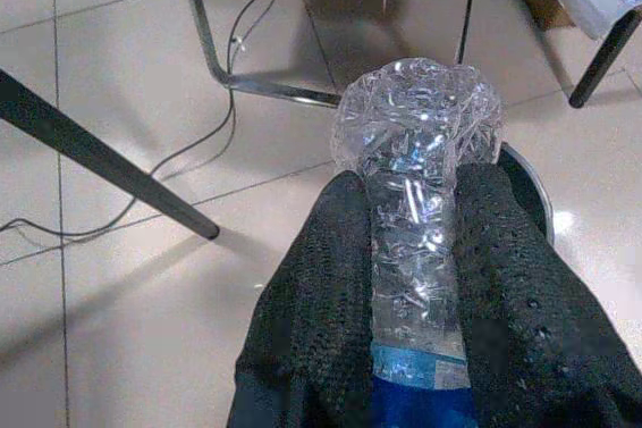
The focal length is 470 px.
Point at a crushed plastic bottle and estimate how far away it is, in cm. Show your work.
Pixel: (416, 118)
Edges: (377, 373), (429, 60)
Apparent size = sqrt((429 - 377)^2 + (373 - 60)^2) = 317 px
True size: about 7.3 cm
Distance from the camera = focal length * true size / apparent size = 470 * 7.3 / 317 = 10.8 cm
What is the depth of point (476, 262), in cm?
7.3
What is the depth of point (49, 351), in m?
0.713
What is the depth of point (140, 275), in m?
0.753
